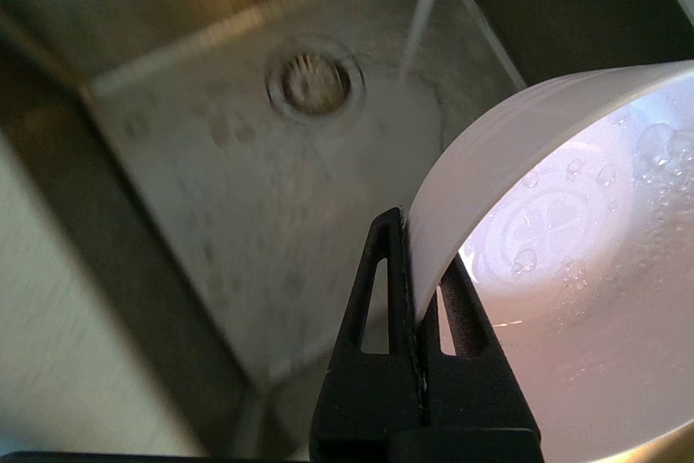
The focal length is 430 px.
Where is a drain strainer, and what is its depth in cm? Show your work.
Location: (314, 78)
Edge pixels: (267, 88), (358, 66)
Size in the image = sqrt((358 - 267)^2 + (88 - 66)^2) = 94 px
True size ≈ 11.7 cm
Depth = focal length * true size / size in the image = 430 * 11.7 / 94 = 53.5 cm
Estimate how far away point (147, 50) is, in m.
0.473
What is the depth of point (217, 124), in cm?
49.4
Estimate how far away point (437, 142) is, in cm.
55.8
